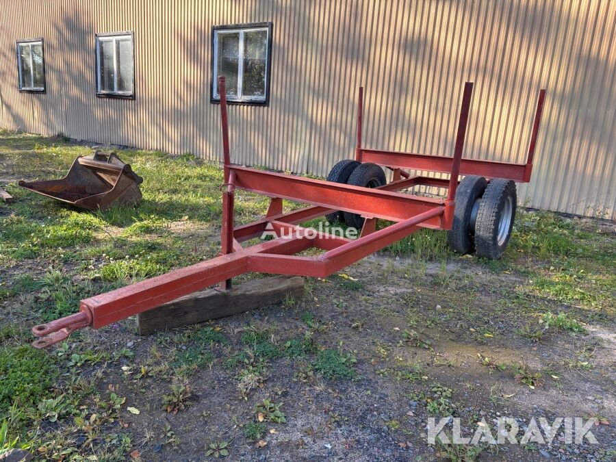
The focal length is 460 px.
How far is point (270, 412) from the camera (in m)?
2.30
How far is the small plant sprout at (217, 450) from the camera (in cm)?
205.3
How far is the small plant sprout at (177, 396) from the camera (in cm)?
232.8
